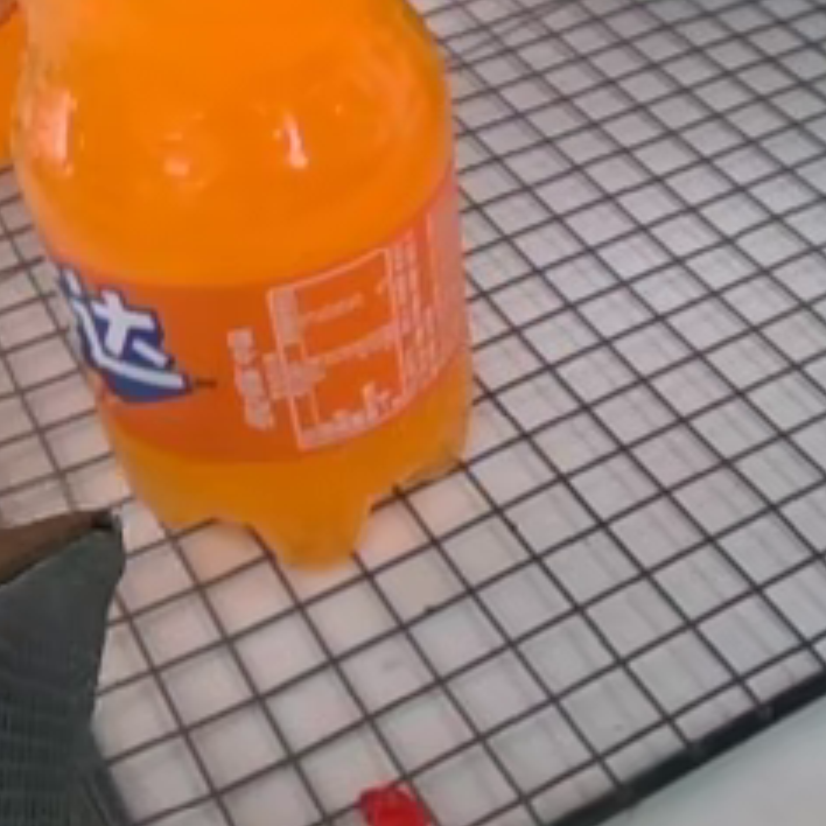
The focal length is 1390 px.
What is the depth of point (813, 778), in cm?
19.9
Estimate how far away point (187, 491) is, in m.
0.222
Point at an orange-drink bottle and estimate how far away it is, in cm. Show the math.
Location: (229, 99)
Endpoints: (17, 91), (431, 38)
Size in pixels = √((431 - 17)² + (91 - 38)²) = 417 px
Real size ≈ 5.6 cm
Distance = focal length · real size / size in pixels = 1390 · 5.6 / 417 = 18.7 cm
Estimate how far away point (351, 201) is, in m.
0.185
